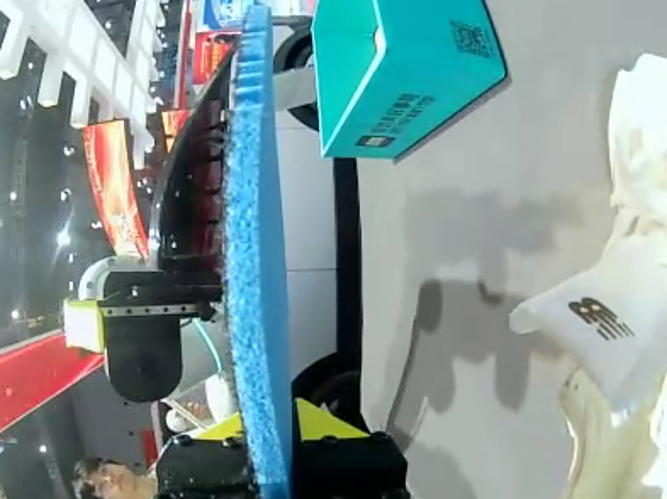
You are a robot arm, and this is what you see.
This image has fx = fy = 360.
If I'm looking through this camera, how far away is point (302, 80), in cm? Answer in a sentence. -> In this image, the depth of point (302, 80) is roughly 72.1cm.
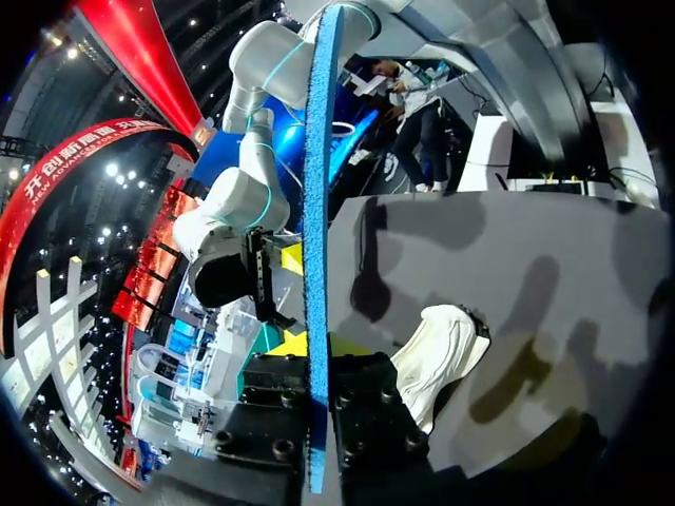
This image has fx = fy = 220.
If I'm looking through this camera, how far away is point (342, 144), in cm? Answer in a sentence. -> In this image, the depth of point (342, 144) is roughly 245.8cm.
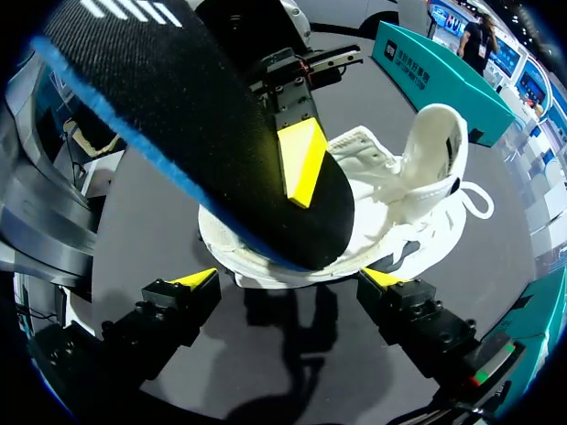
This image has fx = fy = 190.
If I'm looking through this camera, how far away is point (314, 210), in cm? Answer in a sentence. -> In this image, the depth of point (314, 210) is roughly 10.4cm.
